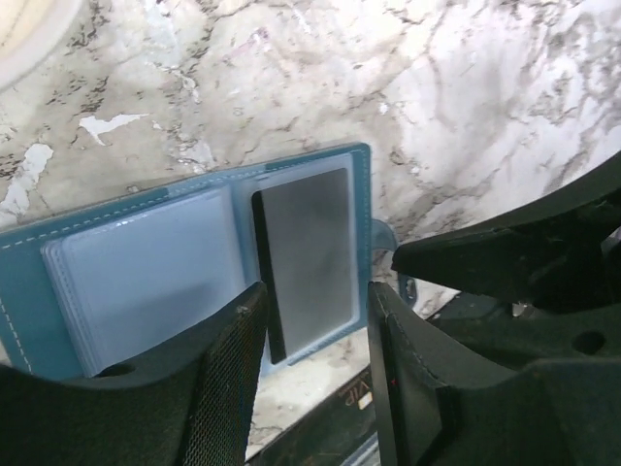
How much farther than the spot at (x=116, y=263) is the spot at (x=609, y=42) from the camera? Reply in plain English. by 22 cm
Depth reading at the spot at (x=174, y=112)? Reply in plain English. Looks like 15 cm.
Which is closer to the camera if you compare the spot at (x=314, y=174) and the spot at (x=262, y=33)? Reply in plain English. The spot at (x=262, y=33).
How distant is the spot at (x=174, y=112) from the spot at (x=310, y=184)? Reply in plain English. About 6 cm, straight-line.
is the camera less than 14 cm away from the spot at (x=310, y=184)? no
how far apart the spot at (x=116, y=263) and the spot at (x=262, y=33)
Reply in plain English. That's roughly 10 cm.
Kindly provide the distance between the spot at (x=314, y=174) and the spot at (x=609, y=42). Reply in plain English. roughly 36 cm
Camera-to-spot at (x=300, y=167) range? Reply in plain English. Looks like 18 cm.
